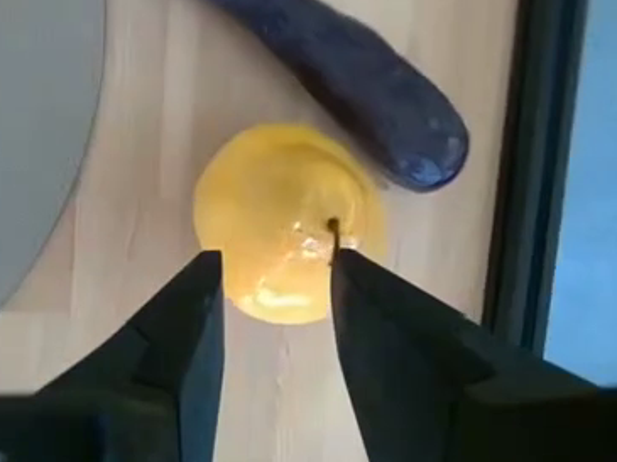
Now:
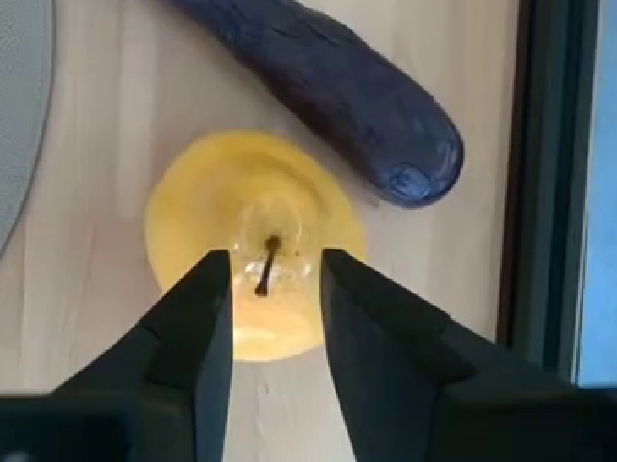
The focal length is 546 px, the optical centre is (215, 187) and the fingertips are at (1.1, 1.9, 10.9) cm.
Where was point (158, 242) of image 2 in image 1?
[206, 222]
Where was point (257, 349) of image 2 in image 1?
[284, 314]
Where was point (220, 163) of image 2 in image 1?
[269, 152]
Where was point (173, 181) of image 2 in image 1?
[221, 167]
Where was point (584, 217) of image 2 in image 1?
[563, 202]
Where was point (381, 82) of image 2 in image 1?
[403, 83]
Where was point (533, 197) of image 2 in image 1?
[522, 183]
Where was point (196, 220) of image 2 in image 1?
[252, 203]
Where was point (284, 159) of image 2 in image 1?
[328, 150]
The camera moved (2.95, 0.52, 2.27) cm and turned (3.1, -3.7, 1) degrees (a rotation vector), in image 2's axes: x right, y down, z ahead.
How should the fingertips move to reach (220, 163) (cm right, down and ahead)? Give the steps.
In image 1: (269, 152)
Lens distortion: small
Without the rotation = (269, 152) rotated by (-3.1, 3.7, -1) degrees = (304, 180)
Disparity in x = 304 − 220 = 84 px
Pixels from centre = 304 − 215 = 89 px
Depth = (focal length × move right − pixels from centre × move ahead) / disparity = (546 × 2.95 − 89 × 2.27) / 84 = (1610.7 − 202.03) / 84 = 1408.67 / 84 = 16.8 cm
Right of the camera = (x − centre x) × depth / focal length = (220 − 215) × 16.8 / 546 = 0.2 cm
Down from the camera = (y − centre y) × depth / focal length = (163 − 187) × 16.8 / 546 = -0.7 cm
From the fingertips = (right, down, depth) − fingertips = (0.2, -0.7, 16.8) − (1.1, 1.9, 10.9) = (-0.9, -2.6, 5.9) cm
Is that point where the fingertips would close? no
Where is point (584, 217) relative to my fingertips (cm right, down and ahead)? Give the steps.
In image 1: (563, 202)
Lens distortion: small
Without the rotation = (563, 202) rotated by (-3.1, 3.7, -1) degrees = (616, 226)
Disparity in x = 616 − 584 = 32 px
Pixels from centre = 616 − 215 = 401 px
Depth = (focal length × move right − pixels from centre × move ahead) / disparity = (546 × 2.95 − 401 × 2.27) / 32 = (1610.7 − 910.27) / 32 = 700.43 / 32 = 21.9 cm
Right of the camera ≈ 15.0 cm
Down from the camera ≈ 1.2 cm
From the fingertips = (right, down, depth) − fingertips = (15.0, 1.2, 21.9) − (1.1, 1.9, 10.9) = (13.9, -0.7, 11.0) cm
Is that point where the fingertips would close? no
